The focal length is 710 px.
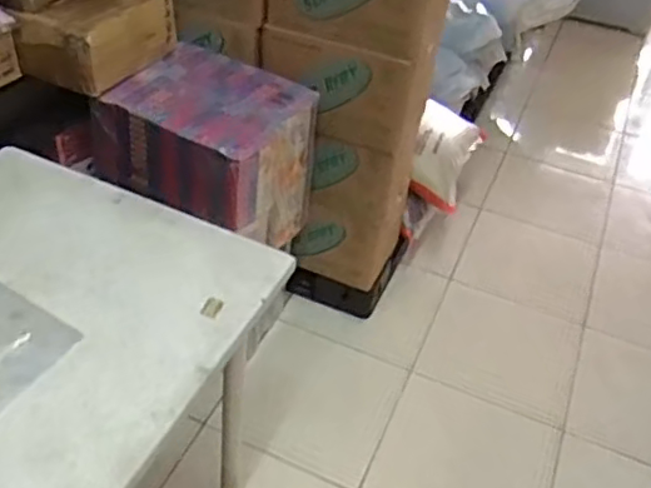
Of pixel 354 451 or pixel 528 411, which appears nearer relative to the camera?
pixel 354 451

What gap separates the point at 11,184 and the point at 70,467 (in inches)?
22.14

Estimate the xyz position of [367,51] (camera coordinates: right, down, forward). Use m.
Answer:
(0.094, -0.437, 1.621)

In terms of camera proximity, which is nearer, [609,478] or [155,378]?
[155,378]

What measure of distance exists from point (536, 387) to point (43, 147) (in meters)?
1.417

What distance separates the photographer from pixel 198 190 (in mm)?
1454

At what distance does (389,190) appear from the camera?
1864 millimetres

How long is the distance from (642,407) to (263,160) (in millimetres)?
1190

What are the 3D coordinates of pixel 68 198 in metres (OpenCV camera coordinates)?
(-0.431, -0.076, 1.163)

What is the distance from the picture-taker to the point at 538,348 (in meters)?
2.093

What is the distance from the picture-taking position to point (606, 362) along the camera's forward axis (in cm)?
205.3

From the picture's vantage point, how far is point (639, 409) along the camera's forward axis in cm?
186.5

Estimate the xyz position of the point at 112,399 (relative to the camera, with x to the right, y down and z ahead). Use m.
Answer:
(-0.275, 0.200, 0.898)

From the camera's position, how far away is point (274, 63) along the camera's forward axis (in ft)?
5.667

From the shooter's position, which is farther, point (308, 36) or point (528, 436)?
point (528, 436)

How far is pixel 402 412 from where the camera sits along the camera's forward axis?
1821 mm

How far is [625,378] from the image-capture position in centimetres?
197.2

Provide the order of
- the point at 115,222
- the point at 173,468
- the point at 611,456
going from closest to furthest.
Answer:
the point at 115,222 → the point at 173,468 → the point at 611,456

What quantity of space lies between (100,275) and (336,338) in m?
1.134

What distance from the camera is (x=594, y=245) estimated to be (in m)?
2.501

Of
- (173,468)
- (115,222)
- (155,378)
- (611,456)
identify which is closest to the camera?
(155,378)

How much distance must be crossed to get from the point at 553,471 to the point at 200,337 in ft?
3.707

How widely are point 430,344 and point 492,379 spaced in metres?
0.191
